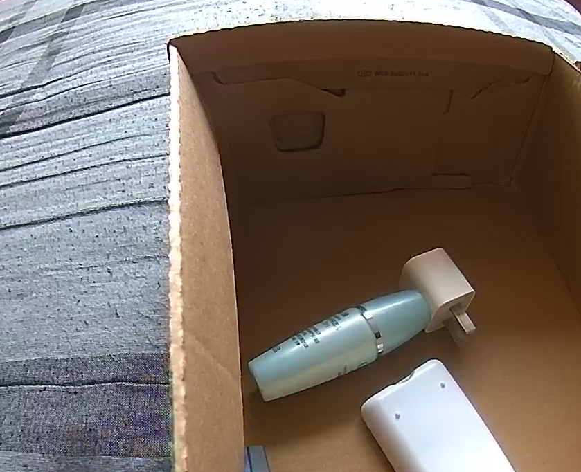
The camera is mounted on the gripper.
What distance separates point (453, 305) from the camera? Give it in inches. 7.6 in
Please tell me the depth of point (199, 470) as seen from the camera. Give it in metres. 0.070 m
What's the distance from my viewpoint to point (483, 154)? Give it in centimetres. 26.3 cm
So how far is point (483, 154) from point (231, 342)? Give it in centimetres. 22.3 cm
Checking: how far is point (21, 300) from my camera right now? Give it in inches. 8.5 in
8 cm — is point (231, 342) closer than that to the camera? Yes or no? no
